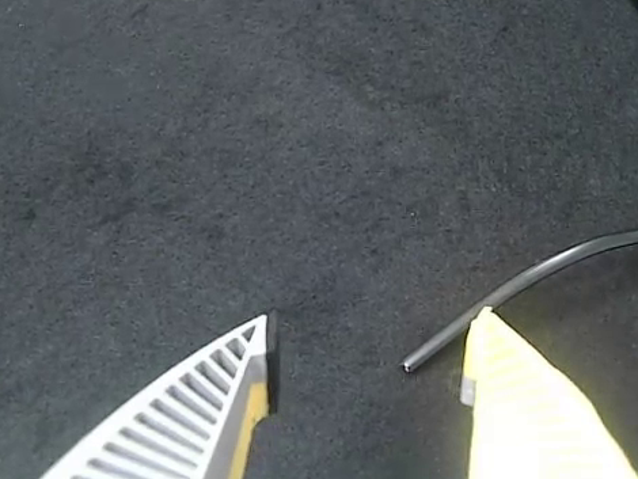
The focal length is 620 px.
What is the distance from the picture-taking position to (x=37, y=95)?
232 mm

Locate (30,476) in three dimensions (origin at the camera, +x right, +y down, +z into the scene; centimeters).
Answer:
(-8.3, 6.8, 17.8)

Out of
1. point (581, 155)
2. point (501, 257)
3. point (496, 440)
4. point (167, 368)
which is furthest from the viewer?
point (581, 155)

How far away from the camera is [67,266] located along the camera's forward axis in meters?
0.205

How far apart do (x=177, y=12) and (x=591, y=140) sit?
0.173 m

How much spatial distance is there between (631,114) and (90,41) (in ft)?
0.713

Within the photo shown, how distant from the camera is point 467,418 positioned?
0.192m

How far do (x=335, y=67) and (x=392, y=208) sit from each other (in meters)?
0.066

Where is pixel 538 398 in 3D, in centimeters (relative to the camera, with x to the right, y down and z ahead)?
(3.5, 2.5, 10.1)

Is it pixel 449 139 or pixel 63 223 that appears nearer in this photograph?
pixel 63 223

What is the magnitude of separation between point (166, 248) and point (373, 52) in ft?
0.383

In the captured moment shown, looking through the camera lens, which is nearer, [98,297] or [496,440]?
[496,440]

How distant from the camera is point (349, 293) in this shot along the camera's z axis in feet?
0.678

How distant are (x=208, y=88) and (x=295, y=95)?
3.4 centimetres

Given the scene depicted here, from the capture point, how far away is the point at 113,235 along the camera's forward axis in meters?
0.211

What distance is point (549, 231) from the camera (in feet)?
0.725

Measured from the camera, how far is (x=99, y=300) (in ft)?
0.659

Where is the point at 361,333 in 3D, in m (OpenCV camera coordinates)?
(0.014, 0.030, 0.202)

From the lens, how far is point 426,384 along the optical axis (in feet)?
0.643

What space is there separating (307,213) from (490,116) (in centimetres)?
8.4

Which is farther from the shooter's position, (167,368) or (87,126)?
(87,126)

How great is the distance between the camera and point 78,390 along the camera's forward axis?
189 millimetres

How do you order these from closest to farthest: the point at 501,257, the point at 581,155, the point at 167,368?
the point at 167,368 < the point at 501,257 < the point at 581,155
